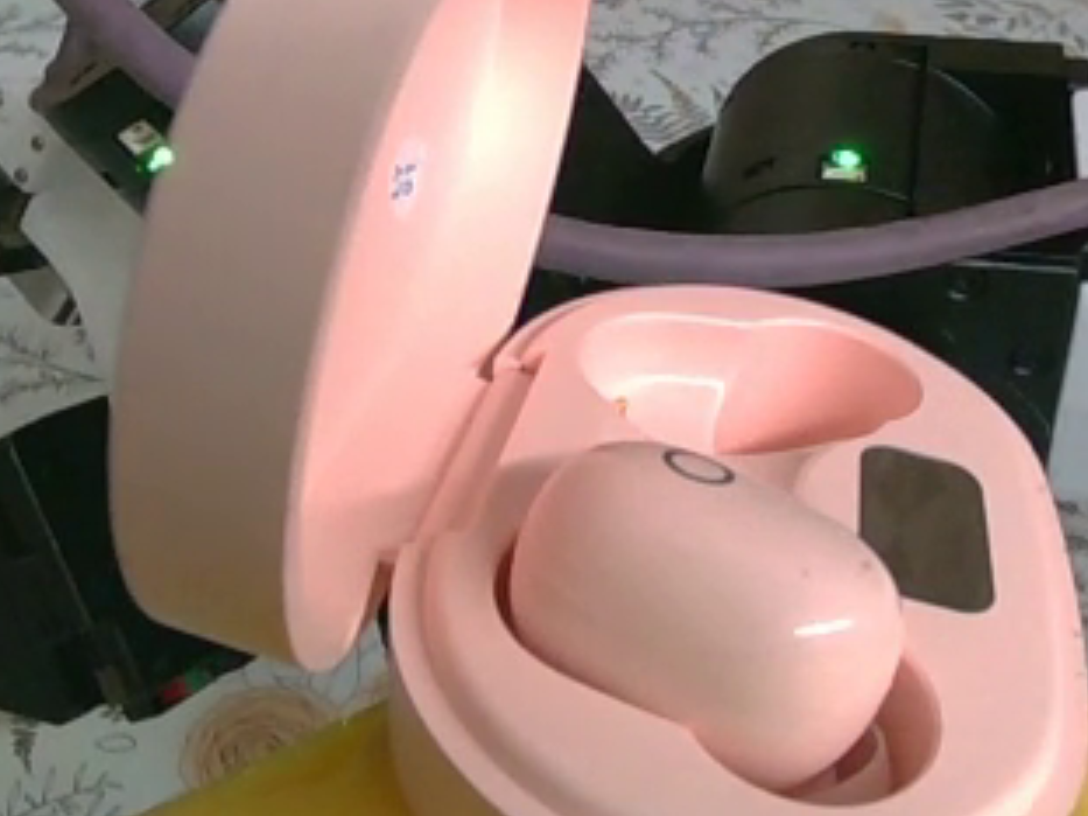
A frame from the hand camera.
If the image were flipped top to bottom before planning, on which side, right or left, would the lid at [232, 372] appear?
left
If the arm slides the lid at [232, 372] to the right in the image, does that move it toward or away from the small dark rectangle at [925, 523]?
toward
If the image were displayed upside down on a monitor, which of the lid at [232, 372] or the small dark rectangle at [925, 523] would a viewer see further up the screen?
the small dark rectangle
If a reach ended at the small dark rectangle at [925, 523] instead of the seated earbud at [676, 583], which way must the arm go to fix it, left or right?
left
